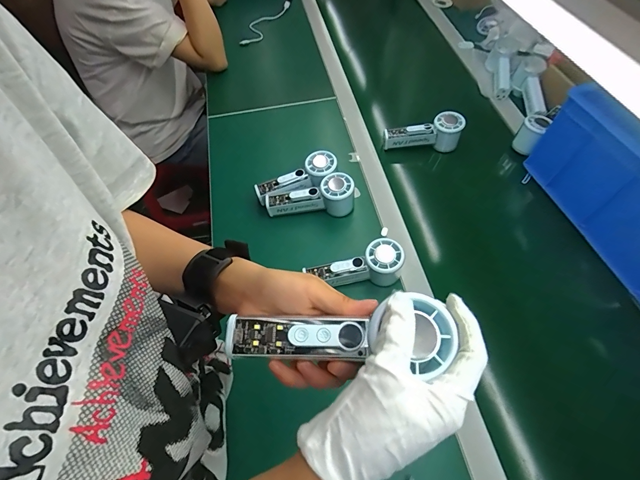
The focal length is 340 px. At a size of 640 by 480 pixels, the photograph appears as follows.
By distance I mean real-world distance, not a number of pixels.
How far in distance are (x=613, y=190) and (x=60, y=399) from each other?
70.9 centimetres

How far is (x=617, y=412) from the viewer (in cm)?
52.4

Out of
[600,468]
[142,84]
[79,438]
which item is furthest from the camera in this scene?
[142,84]

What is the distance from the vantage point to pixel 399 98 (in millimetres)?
1495

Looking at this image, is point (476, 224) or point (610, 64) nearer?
point (610, 64)

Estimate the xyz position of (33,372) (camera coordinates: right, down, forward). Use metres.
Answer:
(-0.135, 0.063, 0.158)

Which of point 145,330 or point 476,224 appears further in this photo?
point 476,224

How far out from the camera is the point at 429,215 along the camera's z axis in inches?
36.13

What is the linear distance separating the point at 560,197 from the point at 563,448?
1.447 feet

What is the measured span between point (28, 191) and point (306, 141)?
2.514ft

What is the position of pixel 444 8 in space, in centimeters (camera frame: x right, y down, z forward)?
(34.9, -65.0, 94.3)

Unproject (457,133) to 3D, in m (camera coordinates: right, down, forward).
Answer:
(0.271, -0.209, 0.662)

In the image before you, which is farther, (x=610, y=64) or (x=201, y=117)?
(x=201, y=117)

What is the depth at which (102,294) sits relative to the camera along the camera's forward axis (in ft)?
0.63

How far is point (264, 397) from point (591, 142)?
0.60 meters

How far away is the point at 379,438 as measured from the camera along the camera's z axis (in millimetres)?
178

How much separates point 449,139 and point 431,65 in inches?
23.38

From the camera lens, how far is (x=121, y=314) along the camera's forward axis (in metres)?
0.20

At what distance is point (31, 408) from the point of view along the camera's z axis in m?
0.15

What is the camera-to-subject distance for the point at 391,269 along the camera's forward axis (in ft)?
1.61

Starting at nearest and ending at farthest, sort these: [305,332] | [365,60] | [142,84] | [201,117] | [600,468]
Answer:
[305,332]
[600,468]
[142,84]
[201,117]
[365,60]

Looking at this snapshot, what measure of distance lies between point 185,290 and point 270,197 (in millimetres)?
319

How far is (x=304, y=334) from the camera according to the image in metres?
0.23
